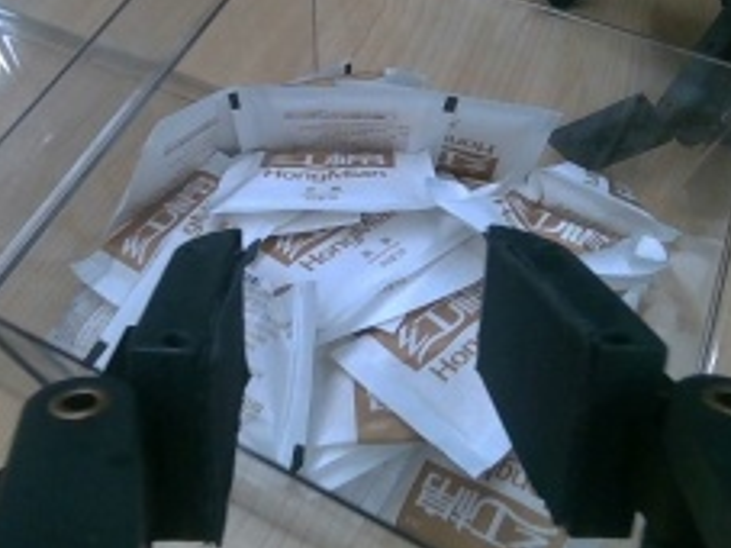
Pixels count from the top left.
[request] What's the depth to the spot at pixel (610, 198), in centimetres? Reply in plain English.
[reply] The camera is separated from the spot at pixel (610, 198) by 20.2cm.
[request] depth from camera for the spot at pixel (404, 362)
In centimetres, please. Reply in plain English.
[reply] Along the camera's viewing axis, the spot at pixel (404, 362) is 18.5cm out.
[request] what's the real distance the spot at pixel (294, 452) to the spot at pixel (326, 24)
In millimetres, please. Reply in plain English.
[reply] A string stretched from the spot at pixel (294, 452) to the spot at pixel (326, 24) would measure 141mm.
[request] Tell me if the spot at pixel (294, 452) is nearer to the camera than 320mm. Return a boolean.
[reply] true
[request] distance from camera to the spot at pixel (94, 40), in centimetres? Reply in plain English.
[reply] The camera is separated from the spot at pixel (94, 40) by 17.2cm.
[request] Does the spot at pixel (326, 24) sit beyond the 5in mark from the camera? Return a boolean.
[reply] true
